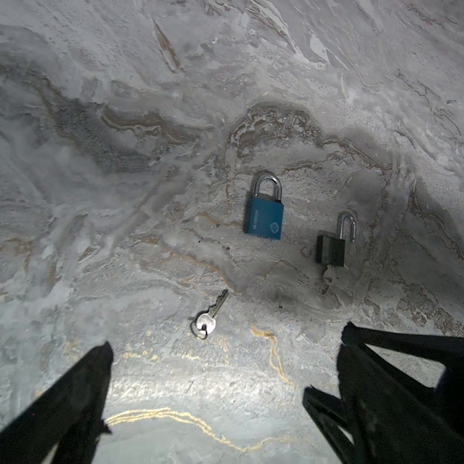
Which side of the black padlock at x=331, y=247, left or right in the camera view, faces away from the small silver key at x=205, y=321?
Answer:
Right.
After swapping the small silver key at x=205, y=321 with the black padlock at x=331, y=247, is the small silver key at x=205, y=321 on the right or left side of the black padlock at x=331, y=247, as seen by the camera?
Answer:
Right.
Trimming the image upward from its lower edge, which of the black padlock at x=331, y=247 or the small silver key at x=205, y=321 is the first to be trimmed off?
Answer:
The small silver key.
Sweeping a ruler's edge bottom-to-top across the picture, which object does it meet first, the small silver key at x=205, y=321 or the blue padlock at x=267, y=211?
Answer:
The small silver key.
